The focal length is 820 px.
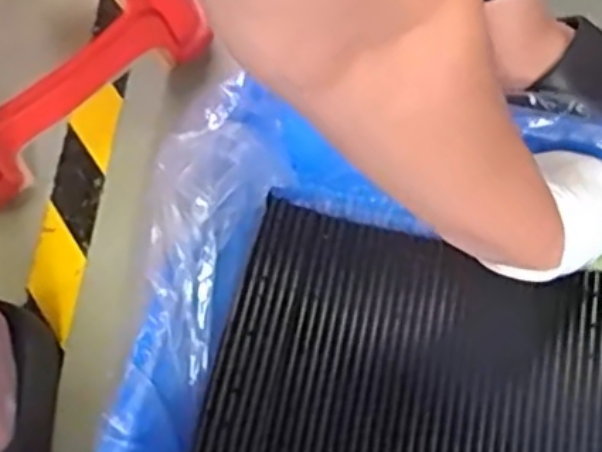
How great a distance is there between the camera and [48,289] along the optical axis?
2.136ft

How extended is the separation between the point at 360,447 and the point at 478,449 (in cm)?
8.4

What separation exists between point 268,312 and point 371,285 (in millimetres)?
82

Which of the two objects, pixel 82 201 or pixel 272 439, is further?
pixel 82 201

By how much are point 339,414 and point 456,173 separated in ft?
0.868

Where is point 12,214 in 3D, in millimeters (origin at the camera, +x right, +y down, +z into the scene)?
(-241, -8, 710)

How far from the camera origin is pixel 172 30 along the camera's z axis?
0.687 m

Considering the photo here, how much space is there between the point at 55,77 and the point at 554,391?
0.446 m

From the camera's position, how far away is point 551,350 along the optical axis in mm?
589

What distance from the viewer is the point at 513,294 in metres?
0.612

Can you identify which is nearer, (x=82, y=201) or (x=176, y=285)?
(x=176, y=285)

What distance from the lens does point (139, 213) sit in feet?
2.273

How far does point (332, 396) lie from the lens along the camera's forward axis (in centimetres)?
58.8

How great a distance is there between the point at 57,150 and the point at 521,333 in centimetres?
41.3

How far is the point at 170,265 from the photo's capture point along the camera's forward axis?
0.518m

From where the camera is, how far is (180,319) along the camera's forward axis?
1.712 ft

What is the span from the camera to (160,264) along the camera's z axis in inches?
20.58

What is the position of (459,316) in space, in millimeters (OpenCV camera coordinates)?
(121, 69, 610)

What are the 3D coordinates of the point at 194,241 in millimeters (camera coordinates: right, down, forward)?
(-67, 11, 533)

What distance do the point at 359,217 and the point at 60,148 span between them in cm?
26.3
